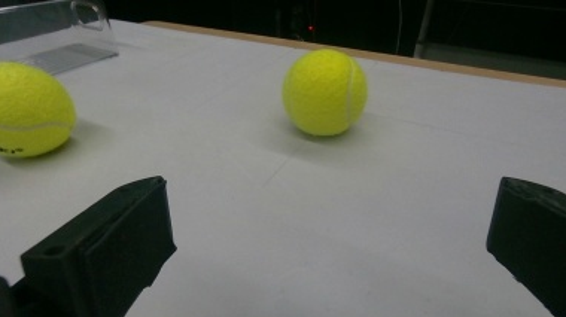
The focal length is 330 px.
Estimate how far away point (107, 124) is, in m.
0.281
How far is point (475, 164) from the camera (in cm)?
24.2
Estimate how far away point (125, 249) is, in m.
0.068
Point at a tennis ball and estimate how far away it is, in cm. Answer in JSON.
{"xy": [32, 115], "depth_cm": 21.1}
